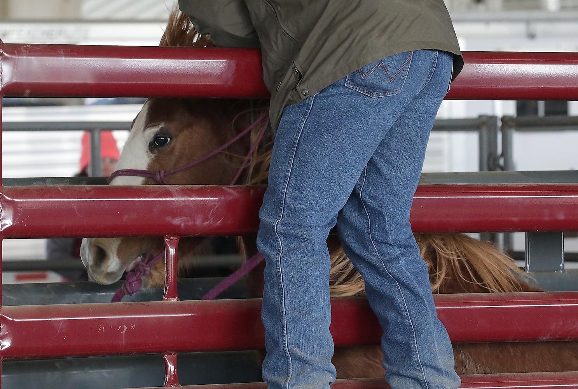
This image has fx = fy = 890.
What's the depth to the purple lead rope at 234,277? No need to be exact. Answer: 2.1 meters
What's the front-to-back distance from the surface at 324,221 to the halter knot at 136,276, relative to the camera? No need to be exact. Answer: 0.5 meters
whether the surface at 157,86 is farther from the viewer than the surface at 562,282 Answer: No
